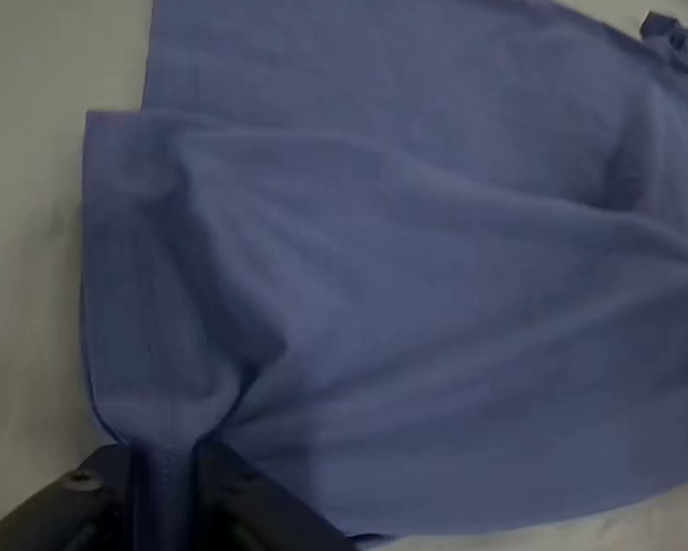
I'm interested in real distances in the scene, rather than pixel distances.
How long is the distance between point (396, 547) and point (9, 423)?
134 millimetres

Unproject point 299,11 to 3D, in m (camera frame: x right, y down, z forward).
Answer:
(-0.017, -0.146, 0.251)

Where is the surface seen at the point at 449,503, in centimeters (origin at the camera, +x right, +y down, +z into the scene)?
(4.3, 8.1, 17.0)

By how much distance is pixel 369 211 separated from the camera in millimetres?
203

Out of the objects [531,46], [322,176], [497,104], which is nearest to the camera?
[322,176]

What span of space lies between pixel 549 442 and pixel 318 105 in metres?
0.18

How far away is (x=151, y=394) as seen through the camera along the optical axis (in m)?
0.14

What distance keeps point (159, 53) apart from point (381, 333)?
0.15 metres

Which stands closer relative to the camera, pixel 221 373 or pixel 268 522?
pixel 268 522

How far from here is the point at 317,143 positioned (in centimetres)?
20.3

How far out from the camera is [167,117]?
18.0 centimetres

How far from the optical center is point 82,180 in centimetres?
15.2

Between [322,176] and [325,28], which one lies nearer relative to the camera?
[322,176]

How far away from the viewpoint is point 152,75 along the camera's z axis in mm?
189

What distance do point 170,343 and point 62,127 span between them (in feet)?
0.31

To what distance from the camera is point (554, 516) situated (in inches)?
7.23

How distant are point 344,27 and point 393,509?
0.24m

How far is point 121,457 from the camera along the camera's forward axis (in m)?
0.10

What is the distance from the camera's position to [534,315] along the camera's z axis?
0.720 ft

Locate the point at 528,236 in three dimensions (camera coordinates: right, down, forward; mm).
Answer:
(91, -17, 235)

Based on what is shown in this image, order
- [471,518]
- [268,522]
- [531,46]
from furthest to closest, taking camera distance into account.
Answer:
[531,46] > [471,518] > [268,522]

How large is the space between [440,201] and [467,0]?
0.691 ft

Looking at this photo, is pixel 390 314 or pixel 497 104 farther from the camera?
pixel 497 104
